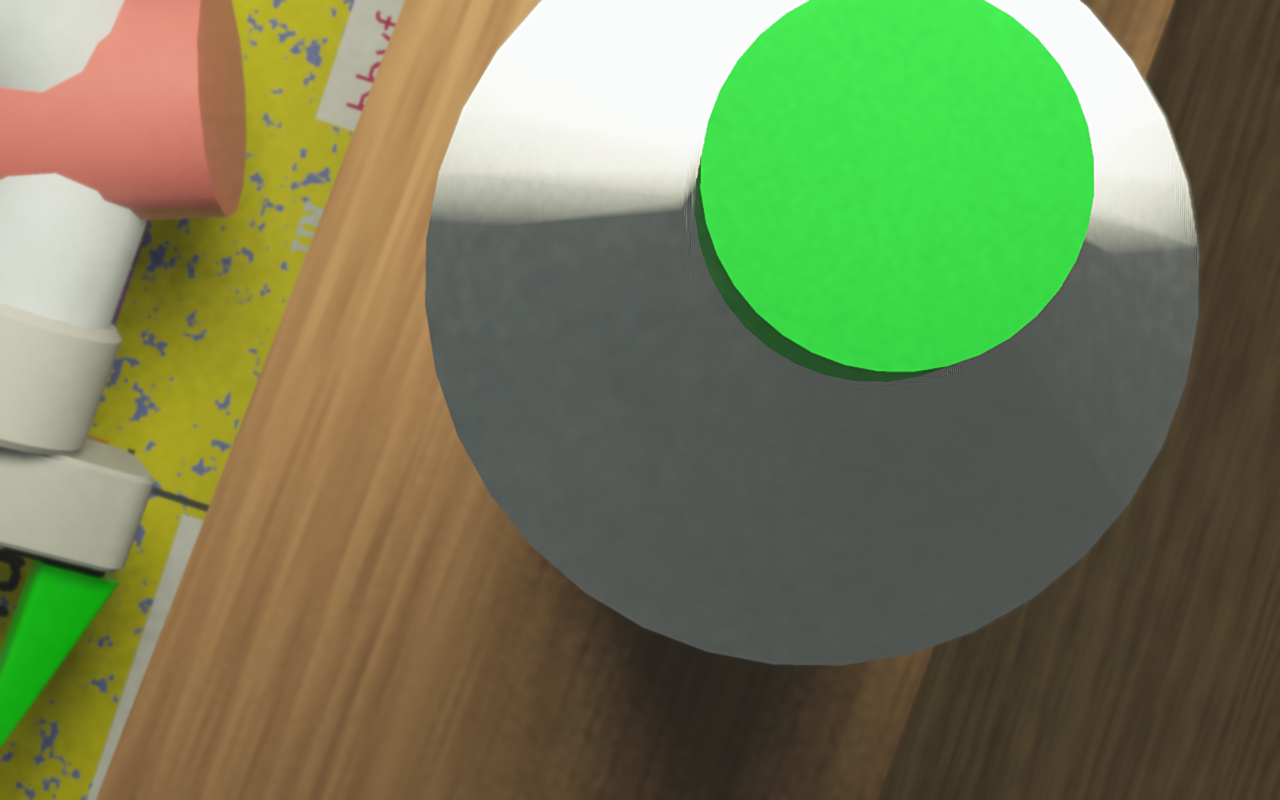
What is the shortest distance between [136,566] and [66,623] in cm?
12.7

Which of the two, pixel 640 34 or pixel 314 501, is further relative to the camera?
pixel 314 501

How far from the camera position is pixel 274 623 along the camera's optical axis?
1.533 feet

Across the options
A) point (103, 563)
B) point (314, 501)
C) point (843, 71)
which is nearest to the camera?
point (843, 71)

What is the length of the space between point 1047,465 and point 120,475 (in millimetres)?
538

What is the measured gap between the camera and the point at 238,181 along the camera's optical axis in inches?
28.12

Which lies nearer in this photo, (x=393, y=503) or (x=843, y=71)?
(x=843, y=71)

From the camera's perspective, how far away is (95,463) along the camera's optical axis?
702 millimetres

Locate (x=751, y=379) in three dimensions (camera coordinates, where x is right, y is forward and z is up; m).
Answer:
(0.010, 0.186, 0.002)

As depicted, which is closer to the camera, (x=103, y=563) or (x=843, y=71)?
(x=843, y=71)

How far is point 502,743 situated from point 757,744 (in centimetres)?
5.7

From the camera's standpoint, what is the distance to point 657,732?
1.530 ft

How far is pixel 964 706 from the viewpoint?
1.621m

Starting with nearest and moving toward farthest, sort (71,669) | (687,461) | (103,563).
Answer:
(687,461) → (103,563) → (71,669)

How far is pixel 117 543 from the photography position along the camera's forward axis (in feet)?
2.325

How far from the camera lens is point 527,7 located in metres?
0.473

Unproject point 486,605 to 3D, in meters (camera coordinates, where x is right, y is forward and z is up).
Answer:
(-0.034, 0.468, -0.046)

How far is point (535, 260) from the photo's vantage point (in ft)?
0.693

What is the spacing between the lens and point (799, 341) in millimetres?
158

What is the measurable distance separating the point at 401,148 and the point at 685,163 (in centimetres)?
29.4

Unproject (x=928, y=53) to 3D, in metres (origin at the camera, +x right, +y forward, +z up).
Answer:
(0.022, 0.159, 0.026)

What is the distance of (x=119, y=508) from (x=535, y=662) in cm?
28.4

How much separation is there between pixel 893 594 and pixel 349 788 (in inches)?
10.63
